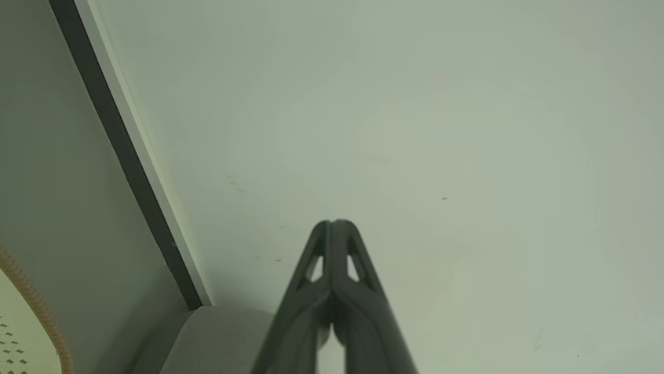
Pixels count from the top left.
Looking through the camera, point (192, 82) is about 60.7 centimetres away.
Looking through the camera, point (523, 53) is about 56.6 centimetres away.
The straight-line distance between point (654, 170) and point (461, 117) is 33.4 centimetres.
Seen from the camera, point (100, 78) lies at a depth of 60.5 centimetres.
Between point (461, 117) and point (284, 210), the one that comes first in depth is point (461, 117).
